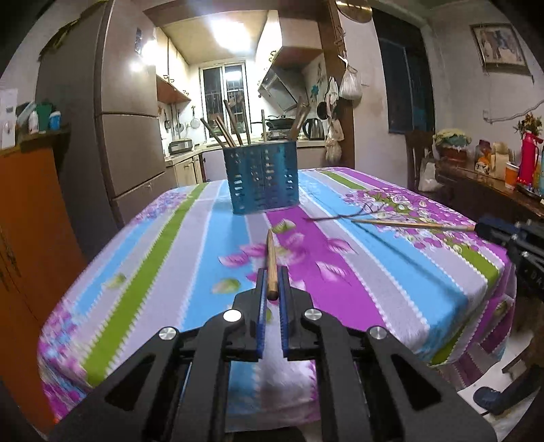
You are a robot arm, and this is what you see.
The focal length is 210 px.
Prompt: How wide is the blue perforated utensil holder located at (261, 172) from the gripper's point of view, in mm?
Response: About 143mm across.

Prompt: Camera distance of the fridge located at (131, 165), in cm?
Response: Roughly 74.7cm from the viewpoint.

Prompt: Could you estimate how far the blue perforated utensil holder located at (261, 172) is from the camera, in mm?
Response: Roughly 399mm from the viewpoint.

